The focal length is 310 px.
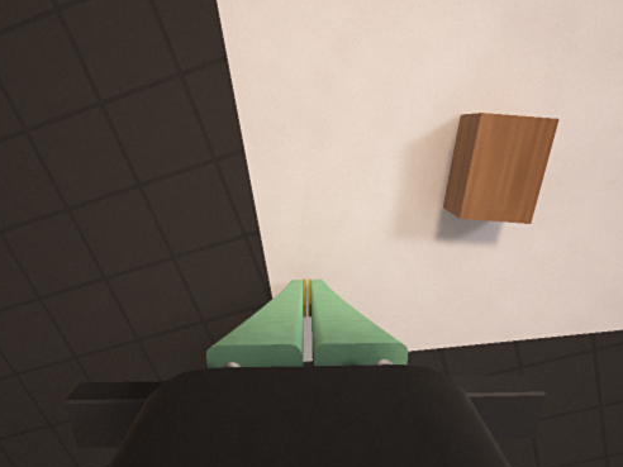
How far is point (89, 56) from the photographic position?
0.371 feet

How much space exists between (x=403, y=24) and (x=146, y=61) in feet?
0.319

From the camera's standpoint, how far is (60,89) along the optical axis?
0.117m

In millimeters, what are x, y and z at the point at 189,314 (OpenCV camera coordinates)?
(-58, 37, 150)

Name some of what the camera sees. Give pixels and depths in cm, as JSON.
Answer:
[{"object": "block", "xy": [498, 166], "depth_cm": 10.9}]

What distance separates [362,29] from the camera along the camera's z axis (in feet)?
0.356

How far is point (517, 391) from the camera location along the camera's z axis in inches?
2.95

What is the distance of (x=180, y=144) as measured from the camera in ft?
0.406

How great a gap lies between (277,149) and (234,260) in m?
0.053

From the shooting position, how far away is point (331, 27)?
0.108 metres

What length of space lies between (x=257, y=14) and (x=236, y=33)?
0.010 m

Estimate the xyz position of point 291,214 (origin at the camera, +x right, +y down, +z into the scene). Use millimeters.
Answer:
(-9, -9, 133)

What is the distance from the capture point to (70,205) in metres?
0.133

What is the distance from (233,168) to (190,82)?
0.036 m

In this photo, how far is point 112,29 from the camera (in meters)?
0.110
